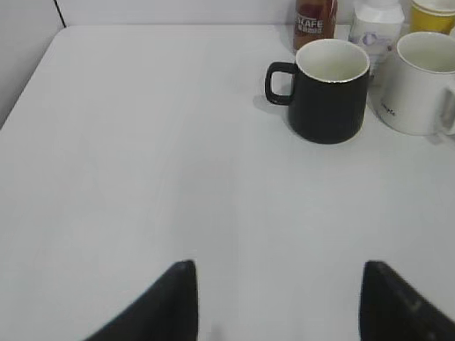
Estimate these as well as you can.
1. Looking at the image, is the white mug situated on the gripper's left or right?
right
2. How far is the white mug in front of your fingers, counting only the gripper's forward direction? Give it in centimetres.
37.1
